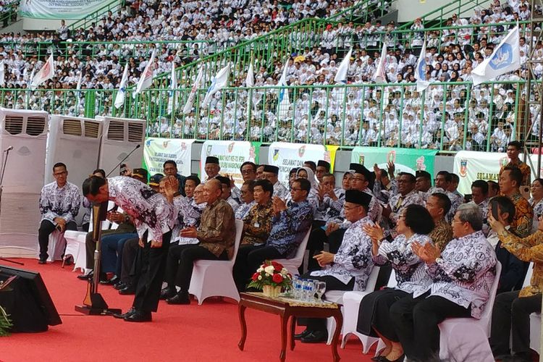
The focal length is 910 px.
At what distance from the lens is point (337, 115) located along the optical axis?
17.8 m

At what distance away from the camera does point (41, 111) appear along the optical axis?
45.7 feet

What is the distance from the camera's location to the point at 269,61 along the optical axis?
915 inches

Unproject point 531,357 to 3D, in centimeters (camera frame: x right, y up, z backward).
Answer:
(217, -147, -754)

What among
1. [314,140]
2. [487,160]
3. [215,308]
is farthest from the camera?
[314,140]

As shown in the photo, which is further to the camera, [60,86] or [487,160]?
[60,86]

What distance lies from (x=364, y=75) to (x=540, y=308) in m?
13.1

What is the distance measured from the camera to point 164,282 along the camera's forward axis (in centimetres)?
1120

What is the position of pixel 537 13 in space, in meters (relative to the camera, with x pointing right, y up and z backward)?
(6.34, 3.99, -21.56)

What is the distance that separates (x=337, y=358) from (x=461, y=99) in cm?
915

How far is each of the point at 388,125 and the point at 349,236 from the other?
8.70m

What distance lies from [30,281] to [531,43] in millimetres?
7462

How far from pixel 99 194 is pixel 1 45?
2666 cm

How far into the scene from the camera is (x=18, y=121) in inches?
540

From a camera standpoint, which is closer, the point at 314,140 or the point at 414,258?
the point at 414,258

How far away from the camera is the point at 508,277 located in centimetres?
860

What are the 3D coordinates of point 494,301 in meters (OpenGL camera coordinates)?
(1.81, -0.98, -7.36)

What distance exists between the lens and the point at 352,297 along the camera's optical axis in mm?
7863

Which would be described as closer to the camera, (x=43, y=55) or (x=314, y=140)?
(x=314, y=140)

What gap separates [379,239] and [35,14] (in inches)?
1222

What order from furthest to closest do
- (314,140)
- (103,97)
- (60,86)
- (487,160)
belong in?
(60,86) > (103,97) > (314,140) > (487,160)

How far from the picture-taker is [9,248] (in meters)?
13.9

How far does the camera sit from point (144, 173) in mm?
11852
